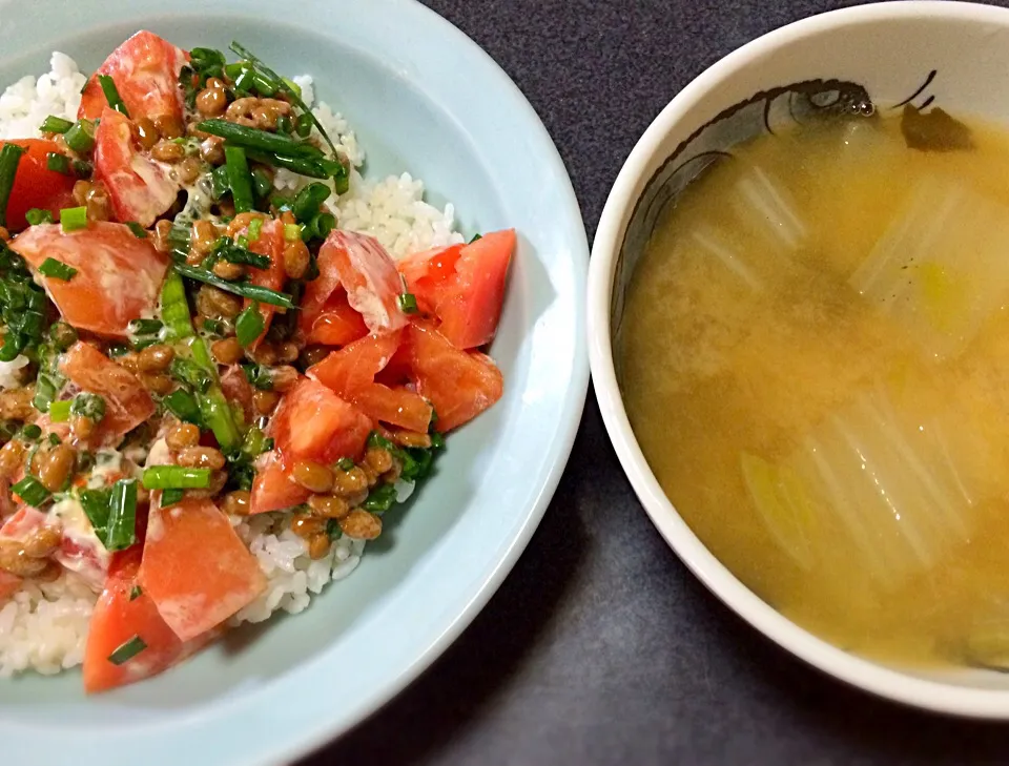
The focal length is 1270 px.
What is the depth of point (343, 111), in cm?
34.0
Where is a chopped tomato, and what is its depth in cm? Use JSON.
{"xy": [99, 273], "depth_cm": 29.1}
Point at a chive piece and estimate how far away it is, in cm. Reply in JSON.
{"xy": [237, 287], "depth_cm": 29.1}
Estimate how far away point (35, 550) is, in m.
0.284
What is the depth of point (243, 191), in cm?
30.0
